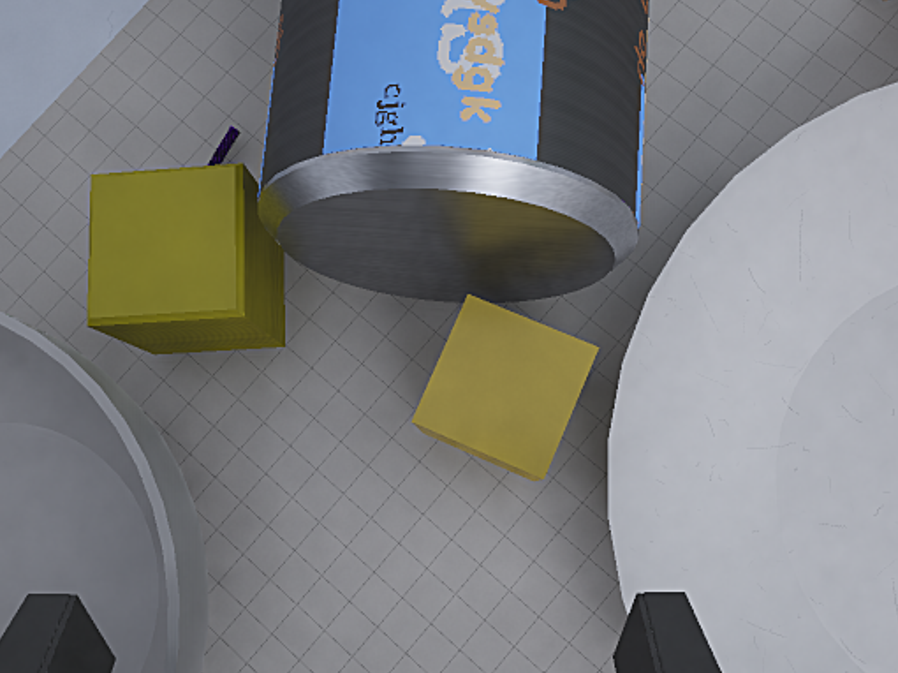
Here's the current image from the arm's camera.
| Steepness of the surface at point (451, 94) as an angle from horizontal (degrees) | 5° |
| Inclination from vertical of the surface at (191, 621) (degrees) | 3° |
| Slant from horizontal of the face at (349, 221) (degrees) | 90° |
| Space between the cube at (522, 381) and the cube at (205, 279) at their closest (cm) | 4.0cm |
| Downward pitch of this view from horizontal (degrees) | 77° |
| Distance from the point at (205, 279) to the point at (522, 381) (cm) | 6.9cm |
